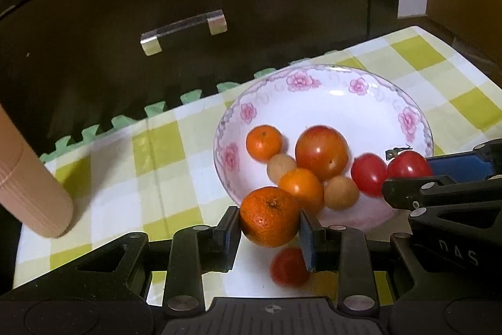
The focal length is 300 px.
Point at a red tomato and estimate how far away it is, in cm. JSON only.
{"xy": [409, 164], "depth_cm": 16.4}
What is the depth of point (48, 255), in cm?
21.9
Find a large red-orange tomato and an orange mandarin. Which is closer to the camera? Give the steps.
Large red-orange tomato: pixel (321, 152), depth ≈ 22.3 cm
Orange mandarin: pixel (269, 216), depth ≈ 13.9 cm
Comparison: 13.9 < 22.3
Closer: orange mandarin
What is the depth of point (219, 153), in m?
0.245
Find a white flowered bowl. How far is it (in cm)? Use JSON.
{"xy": [357, 91], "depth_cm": 29.2}
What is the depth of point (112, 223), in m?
0.243
